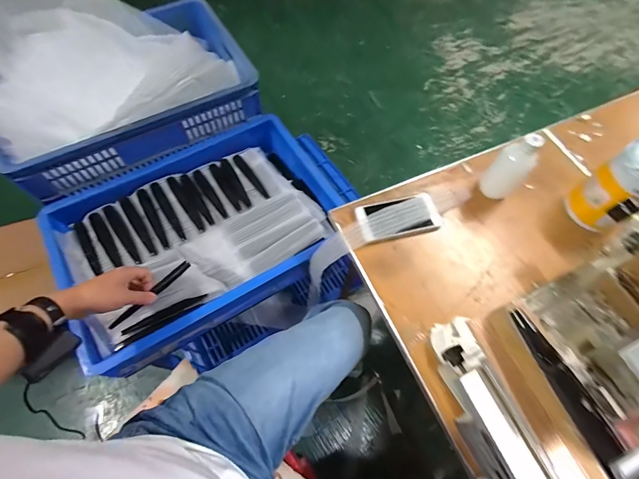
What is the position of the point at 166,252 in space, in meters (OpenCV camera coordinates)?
(-0.334, 0.028, 0.732)

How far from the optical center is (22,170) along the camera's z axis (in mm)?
680

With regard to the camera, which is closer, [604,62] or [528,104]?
[528,104]

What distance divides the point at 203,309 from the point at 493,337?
0.52 meters

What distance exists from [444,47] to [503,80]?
40.7cm

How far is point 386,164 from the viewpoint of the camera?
5.204 feet

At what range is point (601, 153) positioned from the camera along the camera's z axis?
2.409 feet

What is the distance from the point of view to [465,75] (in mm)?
1864

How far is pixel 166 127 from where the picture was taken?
30.37 inches

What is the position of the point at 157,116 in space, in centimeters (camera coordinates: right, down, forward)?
(-35.4, -27.1, 73.6)

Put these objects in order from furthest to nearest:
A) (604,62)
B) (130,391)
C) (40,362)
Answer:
1. (604,62)
2. (130,391)
3. (40,362)

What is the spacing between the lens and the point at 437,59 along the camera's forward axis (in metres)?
1.91

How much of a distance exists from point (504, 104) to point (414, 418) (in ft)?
5.17

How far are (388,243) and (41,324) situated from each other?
21.64 inches

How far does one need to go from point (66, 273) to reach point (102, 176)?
0.23 m

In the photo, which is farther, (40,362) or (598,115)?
(598,115)

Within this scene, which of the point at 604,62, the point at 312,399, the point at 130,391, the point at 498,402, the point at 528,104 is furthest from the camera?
the point at 604,62

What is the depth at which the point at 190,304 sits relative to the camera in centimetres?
68.1

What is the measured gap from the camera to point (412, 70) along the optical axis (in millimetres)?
1849

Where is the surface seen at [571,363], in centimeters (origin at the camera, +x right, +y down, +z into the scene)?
(24.9, 12.3, 33.2)

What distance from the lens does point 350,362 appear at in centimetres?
59.0

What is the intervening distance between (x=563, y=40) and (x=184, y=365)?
269.4 centimetres

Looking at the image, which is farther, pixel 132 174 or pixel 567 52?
pixel 567 52
